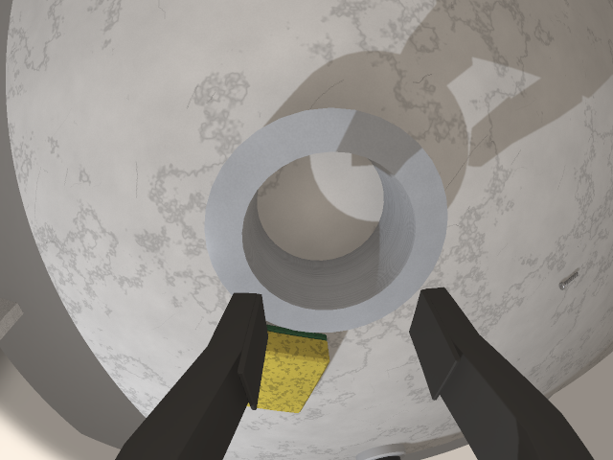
Question: You're looking through the wrist camera. How would you move to aim straight at the sponge in centimetres?
Answer: 2.4 cm to the left, 10.0 cm down

Question: which way to nudge the arm for the bolt, left or right
Answer: right

Question: Is the gripper more to the left than the roll of tape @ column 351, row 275 is?
Answer: yep

Question: What's the depth of pixel column 303, row 412 in this frame in centimetres?
Answer: 25.9 cm

Question: Is pixel column 298, row 207 rightward of where the gripper currently is?
Answer: nope

